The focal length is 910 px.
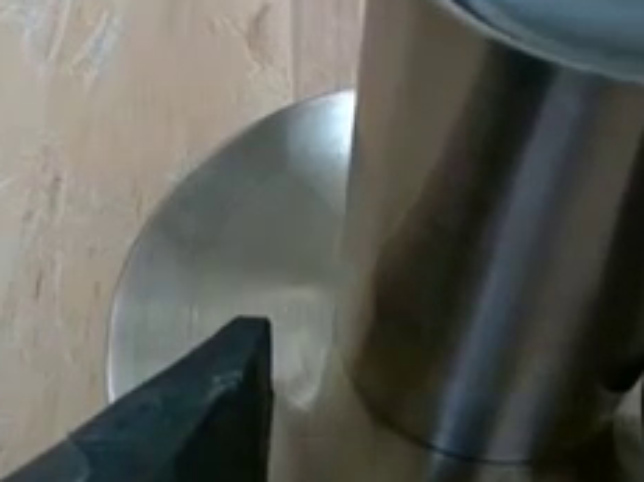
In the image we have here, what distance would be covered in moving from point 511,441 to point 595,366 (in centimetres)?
1.6

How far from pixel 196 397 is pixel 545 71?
43mm

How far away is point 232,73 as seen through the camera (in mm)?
162

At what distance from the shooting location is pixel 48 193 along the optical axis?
0.464 feet

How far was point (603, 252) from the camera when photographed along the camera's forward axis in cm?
7.9

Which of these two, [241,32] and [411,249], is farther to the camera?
[241,32]

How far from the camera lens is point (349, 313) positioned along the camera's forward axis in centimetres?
10.8

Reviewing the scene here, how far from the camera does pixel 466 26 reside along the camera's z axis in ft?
0.224

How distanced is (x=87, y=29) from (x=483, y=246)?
10.8cm

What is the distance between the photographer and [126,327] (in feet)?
0.409

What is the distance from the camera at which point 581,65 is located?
66mm

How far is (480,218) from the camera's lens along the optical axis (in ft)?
0.262

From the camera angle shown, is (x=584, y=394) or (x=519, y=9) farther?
(x=584, y=394)

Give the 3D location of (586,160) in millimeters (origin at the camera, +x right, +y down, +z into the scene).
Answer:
(21, -6, 71)

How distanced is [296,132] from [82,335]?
4.7 centimetres

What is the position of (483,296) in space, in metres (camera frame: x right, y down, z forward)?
(0.016, 0.005, 0.087)

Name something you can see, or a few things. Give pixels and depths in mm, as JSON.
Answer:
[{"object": "metal socket", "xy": [558, 254], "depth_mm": 80}]
